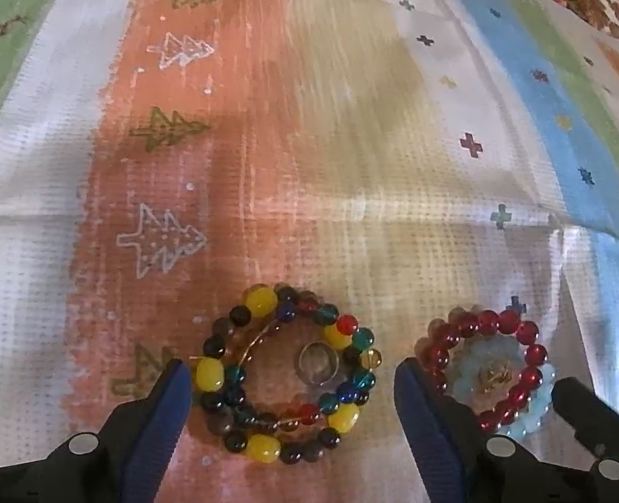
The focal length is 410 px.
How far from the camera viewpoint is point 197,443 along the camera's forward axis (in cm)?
14.8

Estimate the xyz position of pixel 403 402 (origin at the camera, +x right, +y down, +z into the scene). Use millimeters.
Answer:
(28, 44, 110)

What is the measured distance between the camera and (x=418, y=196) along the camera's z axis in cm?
21.9

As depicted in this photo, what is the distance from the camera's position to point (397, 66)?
0.887ft

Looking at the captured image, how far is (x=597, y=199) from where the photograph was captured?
0.932ft

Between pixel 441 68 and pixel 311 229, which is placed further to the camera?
pixel 441 68

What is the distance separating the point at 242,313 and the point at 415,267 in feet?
0.301

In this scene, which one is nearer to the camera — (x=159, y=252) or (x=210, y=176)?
(x=159, y=252)

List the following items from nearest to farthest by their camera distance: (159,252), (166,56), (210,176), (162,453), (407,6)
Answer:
(162,453)
(159,252)
(210,176)
(166,56)
(407,6)

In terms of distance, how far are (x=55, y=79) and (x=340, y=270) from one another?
0.204 m

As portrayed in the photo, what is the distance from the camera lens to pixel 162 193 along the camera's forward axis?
18.8 centimetres

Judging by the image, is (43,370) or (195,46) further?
(195,46)

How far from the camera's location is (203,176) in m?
0.197

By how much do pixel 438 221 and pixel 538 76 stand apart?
0.262 metres

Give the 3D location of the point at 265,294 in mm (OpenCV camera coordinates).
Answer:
(-20, 19, 179)

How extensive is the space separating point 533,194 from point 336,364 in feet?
0.612

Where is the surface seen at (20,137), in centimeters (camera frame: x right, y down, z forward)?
(-15.7, -6.4, 17.4)

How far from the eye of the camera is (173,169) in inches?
7.62

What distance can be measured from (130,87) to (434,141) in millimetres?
189

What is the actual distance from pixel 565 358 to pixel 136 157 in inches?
10.70

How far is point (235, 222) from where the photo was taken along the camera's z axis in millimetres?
192

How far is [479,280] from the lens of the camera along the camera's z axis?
213mm

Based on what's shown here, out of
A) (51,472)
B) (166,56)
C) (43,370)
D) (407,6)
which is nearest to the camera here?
(51,472)
